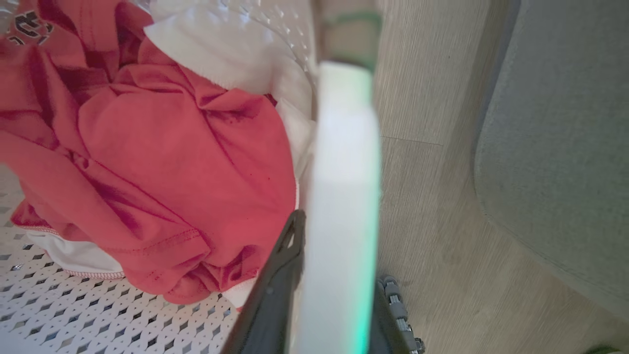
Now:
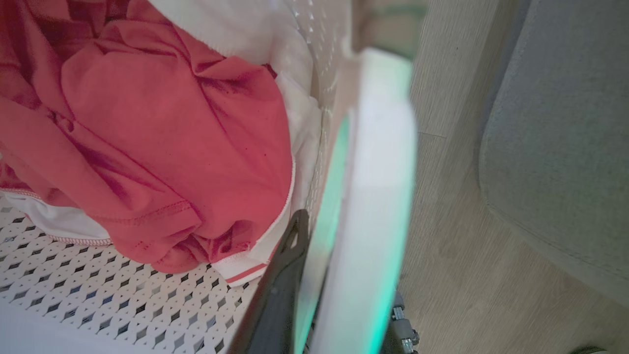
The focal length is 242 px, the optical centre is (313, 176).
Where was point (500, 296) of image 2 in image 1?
[507, 300]
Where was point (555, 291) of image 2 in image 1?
[563, 292]
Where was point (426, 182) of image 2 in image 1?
[425, 190]
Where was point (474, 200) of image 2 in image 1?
[475, 206]
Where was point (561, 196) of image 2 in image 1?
[553, 213]
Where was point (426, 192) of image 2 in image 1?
[426, 200]
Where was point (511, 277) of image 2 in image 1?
[517, 280]
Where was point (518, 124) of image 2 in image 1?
[509, 138]
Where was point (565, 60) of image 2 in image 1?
[553, 74]
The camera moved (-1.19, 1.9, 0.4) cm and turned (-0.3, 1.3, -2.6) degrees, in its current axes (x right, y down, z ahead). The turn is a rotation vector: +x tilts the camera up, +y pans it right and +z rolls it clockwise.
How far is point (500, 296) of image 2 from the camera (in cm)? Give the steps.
Same point in image 1: (507, 300)
Lens distortion: small
Without the rotation = (507, 300) rotated by (0.3, -1.3, 2.6) degrees = (492, 305)
Shift in y = 305 - 296 = 9 px, too small to triangulate
Depth ≈ 46.3 cm
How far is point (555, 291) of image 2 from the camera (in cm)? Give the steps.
Same point in image 1: (563, 292)
Lens distortion: too large to triangulate
Depth ≈ 46.0 cm
